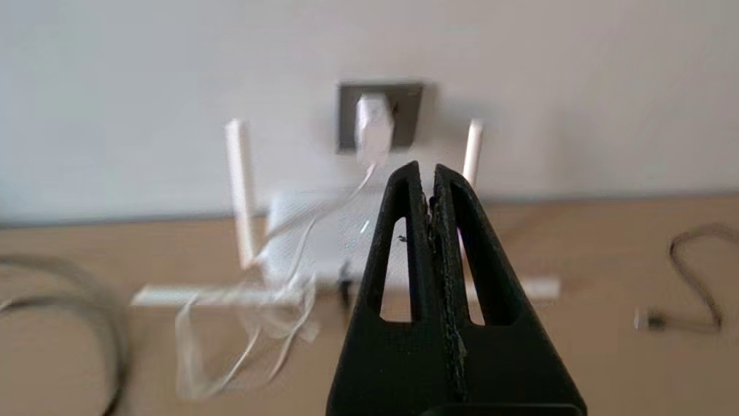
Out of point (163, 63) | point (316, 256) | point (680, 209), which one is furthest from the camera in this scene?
point (680, 209)

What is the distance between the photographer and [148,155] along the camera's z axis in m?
0.54

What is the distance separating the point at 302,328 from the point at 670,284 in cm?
44.9

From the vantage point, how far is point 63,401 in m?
0.47

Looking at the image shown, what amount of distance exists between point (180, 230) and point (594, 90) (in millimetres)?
527

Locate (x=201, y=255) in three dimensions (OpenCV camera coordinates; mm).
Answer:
(-204, 57, 585)

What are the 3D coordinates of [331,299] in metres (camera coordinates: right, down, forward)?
(-0.044, 0.105, 0.551)

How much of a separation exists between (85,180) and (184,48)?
0.22 m

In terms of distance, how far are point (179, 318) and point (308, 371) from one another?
0.16m

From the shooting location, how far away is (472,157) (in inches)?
19.98

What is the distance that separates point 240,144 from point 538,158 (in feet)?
1.20

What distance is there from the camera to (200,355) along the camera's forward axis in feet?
1.65

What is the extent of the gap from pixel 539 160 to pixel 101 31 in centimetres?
50.0

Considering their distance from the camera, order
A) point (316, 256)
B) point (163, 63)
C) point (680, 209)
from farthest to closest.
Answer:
point (680, 209), point (316, 256), point (163, 63)

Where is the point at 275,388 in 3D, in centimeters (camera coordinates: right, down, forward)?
(-9.4, 18.1, 48.2)

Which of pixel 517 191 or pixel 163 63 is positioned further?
pixel 517 191

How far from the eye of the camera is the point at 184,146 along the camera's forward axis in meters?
0.53

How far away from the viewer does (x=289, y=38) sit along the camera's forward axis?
0.45 metres

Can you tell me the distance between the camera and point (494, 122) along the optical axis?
55.1 cm

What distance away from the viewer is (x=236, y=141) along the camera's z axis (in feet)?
1.58

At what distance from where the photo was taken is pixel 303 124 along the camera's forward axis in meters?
0.53

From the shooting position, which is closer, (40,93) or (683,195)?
(40,93)

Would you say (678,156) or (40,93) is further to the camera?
(678,156)
